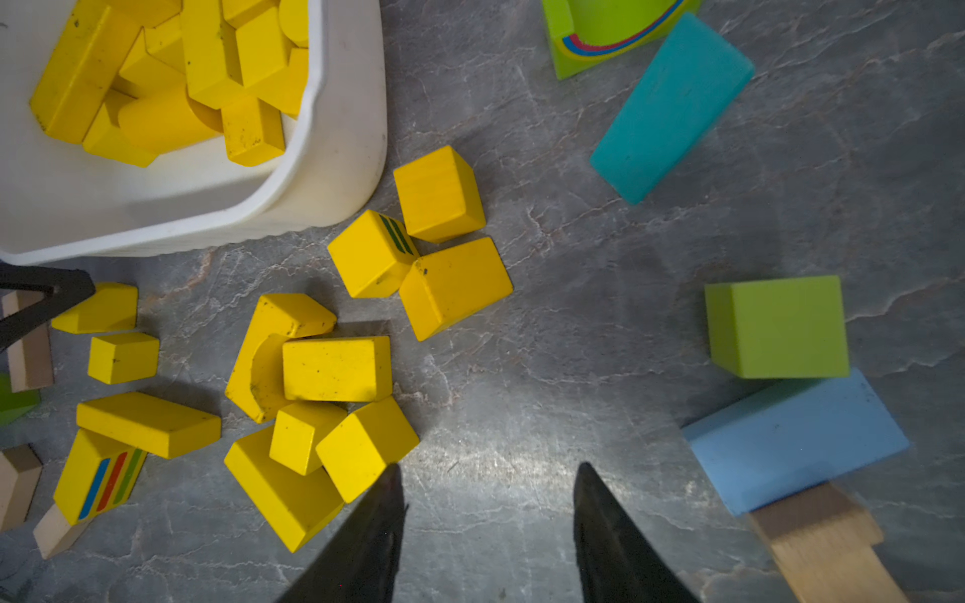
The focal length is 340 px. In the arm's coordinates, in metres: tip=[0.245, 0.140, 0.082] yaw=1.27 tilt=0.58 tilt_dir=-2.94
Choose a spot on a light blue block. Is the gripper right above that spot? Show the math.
Light blue block: at (794, 438)
Where the gripper would land: (530, 411)
Error right in the picture ≈ 0.097 m
Error up in the picture ≈ 0.003 m
Picture right, in the arm's axes = (cos(yaw), sin(yaw)) = (cos(1.27), sin(1.27)) = (0.296, 0.955)
Picture up, in the arm's axes = (-sin(yaw), cos(yaw)) = (-0.955, 0.296)
Move = error right × picture right + error up × picture up = 0.097 × (0.296, 0.955) + 0.003 × (-0.955, 0.296) = (0.026, 0.094) m
New position = tip + move = (0.245, 0.140) + (0.026, 0.094) = (0.271, 0.234) m
Distance to move = √(0.026² + 0.094²) = 0.098 m
Lined up (within 0.02 m)? 0.098 ≥ 0.02, so no
